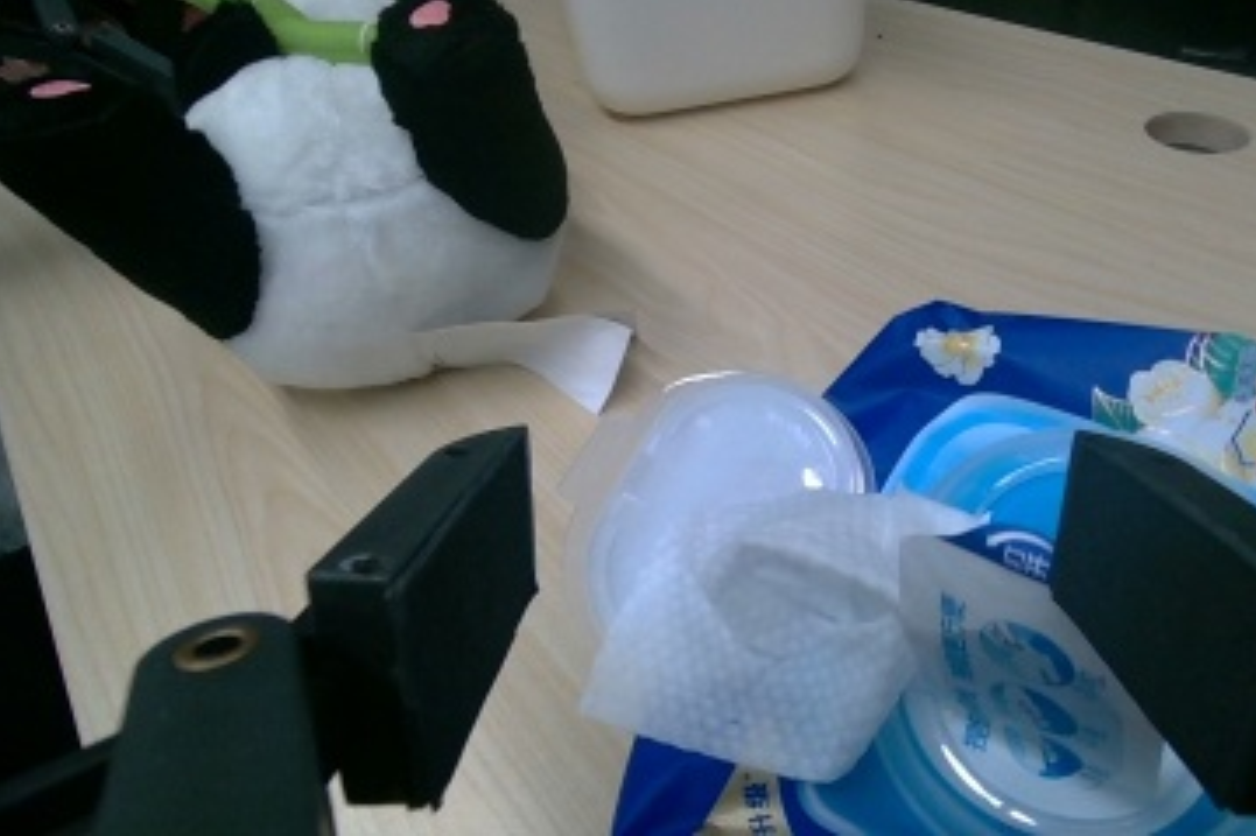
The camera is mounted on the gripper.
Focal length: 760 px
Q: Before I do anything, I need to know how wide the wipe at <753, 655> is. Use a full sentence.
A: In reality, the wipe at <753, 655> is 0.057 m wide.
Q: what depth is the wipe at <753, 655> at
Use a full sentence.
A: Seen from the camera, the wipe at <753, 655> lies at a depth of 0.152 m.
